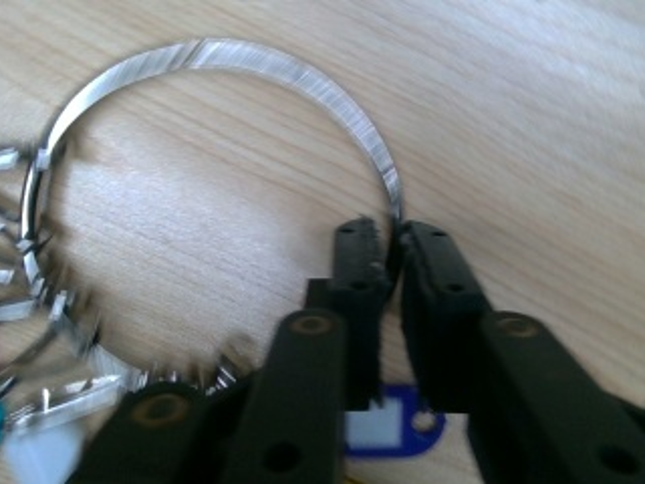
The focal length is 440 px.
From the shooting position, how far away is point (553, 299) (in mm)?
109

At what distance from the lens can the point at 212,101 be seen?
0.337 ft

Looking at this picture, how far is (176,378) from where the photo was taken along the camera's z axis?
11.7cm

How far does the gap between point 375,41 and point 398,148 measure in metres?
0.024

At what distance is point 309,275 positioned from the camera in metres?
0.110

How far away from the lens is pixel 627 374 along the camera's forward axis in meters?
0.112

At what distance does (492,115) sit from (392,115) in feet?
0.078

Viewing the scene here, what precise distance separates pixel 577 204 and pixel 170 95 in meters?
0.101

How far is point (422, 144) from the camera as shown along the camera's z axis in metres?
0.102

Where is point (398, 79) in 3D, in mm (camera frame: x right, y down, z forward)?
(18, -37, 100)

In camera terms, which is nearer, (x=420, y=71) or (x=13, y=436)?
(x=420, y=71)

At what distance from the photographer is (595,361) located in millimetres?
112

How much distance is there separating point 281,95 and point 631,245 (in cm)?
9.4

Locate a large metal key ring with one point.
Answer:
(228, 55)

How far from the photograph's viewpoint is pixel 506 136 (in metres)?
0.101

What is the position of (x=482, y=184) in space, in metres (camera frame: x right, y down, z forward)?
(0.039, -0.014, 0.104)
